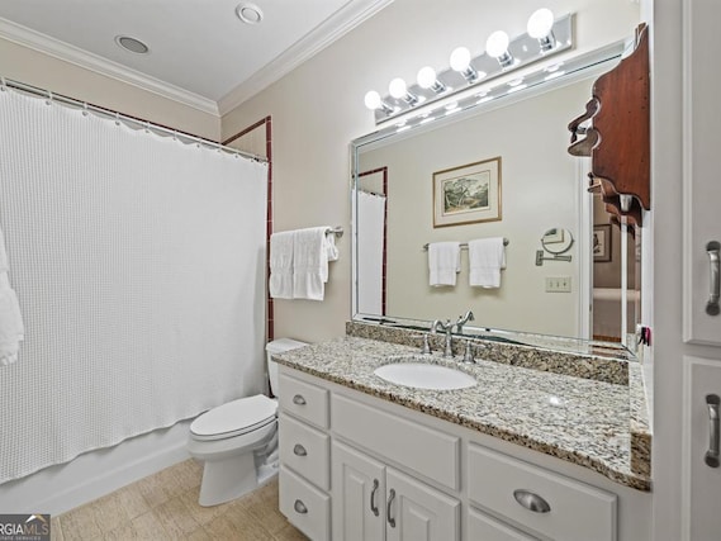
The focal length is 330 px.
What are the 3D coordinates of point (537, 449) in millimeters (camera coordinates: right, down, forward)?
(396, 397, 712)

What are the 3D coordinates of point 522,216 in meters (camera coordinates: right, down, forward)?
(0.64, -0.21, 1.25)

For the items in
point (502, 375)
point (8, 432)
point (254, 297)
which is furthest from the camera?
point (254, 297)

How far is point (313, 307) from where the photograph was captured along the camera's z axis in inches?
82.8

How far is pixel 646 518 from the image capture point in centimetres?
60

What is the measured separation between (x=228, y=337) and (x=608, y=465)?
2.14m

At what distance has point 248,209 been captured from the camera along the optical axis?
2.35m

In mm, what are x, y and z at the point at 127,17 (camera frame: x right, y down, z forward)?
(-1254, -1369, 1834)

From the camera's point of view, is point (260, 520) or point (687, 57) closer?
point (687, 57)

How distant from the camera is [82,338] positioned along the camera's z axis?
169 cm

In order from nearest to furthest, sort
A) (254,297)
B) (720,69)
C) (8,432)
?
(720,69) → (8,432) → (254,297)

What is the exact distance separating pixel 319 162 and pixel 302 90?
516mm

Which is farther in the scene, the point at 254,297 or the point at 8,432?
the point at 254,297

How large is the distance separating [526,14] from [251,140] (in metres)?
1.97

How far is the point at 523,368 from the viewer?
1210mm

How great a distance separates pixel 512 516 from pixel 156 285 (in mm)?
1996

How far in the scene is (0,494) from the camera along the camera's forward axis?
1.54m

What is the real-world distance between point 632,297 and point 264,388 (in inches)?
90.7

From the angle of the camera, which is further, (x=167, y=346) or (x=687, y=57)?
(x=167, y=346)

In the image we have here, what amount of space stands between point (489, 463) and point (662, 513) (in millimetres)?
329

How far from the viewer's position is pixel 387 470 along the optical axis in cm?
103

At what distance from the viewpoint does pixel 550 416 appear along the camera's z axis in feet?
2.71

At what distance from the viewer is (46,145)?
5.22 ft
